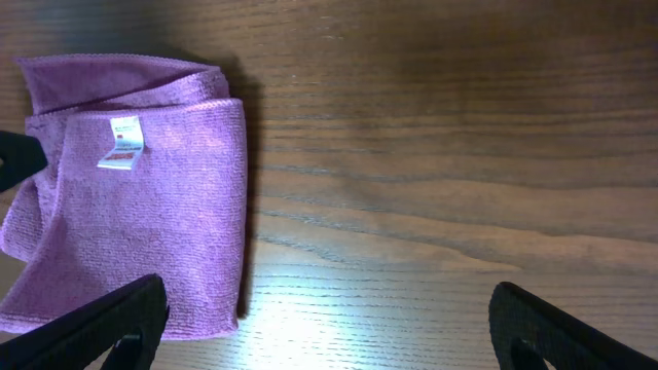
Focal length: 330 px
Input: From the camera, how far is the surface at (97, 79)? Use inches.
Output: About 8.2 in.
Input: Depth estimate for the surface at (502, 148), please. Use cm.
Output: About 18.7 cm.
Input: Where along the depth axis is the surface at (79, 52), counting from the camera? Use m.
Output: About 0.238 m.
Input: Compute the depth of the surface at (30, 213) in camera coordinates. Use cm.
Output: About 22.1 cm.
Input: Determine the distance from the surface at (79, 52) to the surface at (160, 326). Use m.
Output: About 0.236 m.
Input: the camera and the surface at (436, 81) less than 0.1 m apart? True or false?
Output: False.
